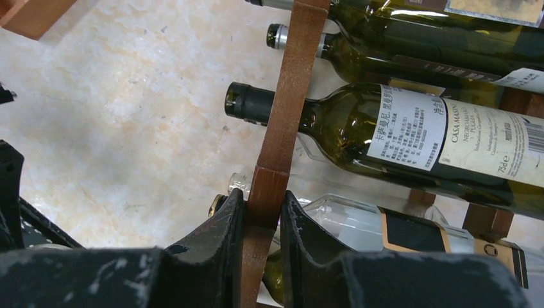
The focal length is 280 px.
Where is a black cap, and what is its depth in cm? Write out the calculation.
Location: (248, 99)
Edge pixels: (243, 119), (252, 87)
Span in the image = sqrt((252 - 243)^2 + (119 - 87)^2) = 33 px
True span: about 2.6 cm
Depth = focal length * true span / span in the image = 280 * 2.6 / 33 = 22.1 cm
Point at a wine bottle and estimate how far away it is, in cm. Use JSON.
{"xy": [357, 67], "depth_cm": 23.2}
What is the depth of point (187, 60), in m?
0.368
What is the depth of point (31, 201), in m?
0.388
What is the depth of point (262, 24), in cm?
36.4
